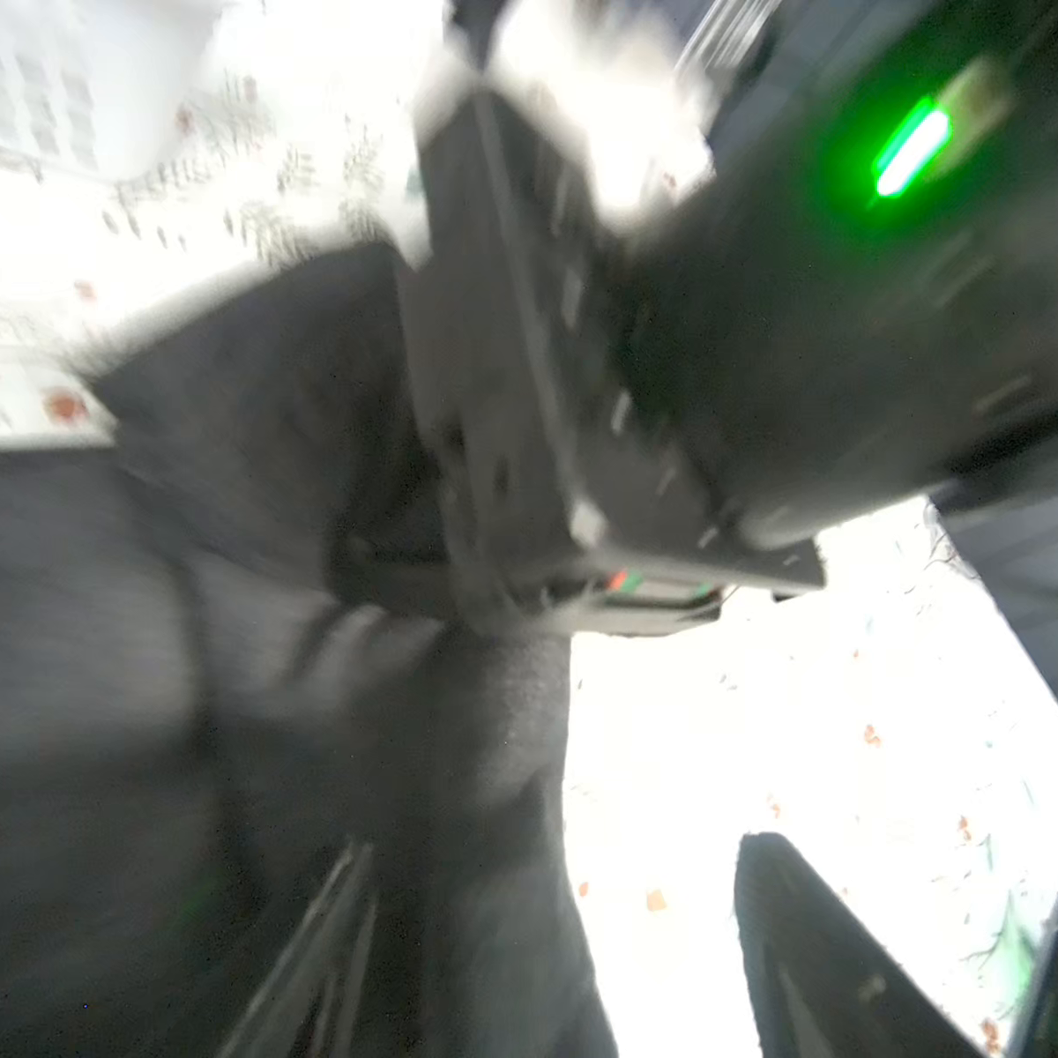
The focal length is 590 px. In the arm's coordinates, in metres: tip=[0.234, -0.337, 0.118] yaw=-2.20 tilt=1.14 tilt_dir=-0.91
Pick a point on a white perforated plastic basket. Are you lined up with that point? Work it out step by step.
White perforated plastic basket: at (56, 82)
Spot straight below the gripper: (358, 905)
Error right in the picture ≈ -0.150 m
Error up in the picture ≈ 0.213 m
Picture right, in the arm's axes = (cos(yaw), sin(yaw)) = (cos(-2.20), sin(-2.20)) = (-0.589, -0.808)
Picture up, in the arm's axes = (-sin(yaw), cos(yaw)) = (0.808, -0.589)
Move = error right * picture right + error up * picture up = -0.150 * (-0.589, -0.808) + 0.213 * (0.808, -0.589) = (0.260, -0.004) m
Target = tip + move = (0.234, -0.337) + (0.260, -0.004) = (0.494, -0.341) m
Distance to move = sqrt(0.260^2 + (-0.004)^2) = 0.260 m
Lined up (within 0.02 m)? 0.260 >= 0.02, so no
